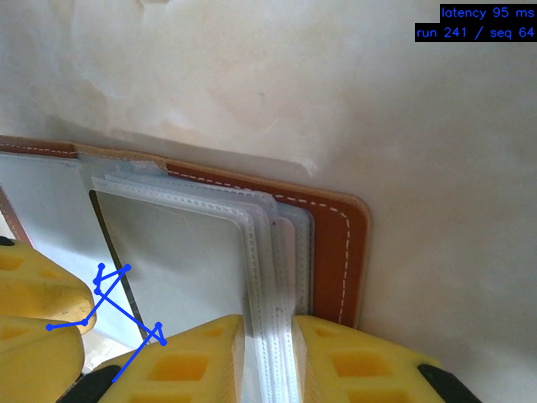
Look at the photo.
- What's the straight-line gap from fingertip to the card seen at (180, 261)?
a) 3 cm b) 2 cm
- a
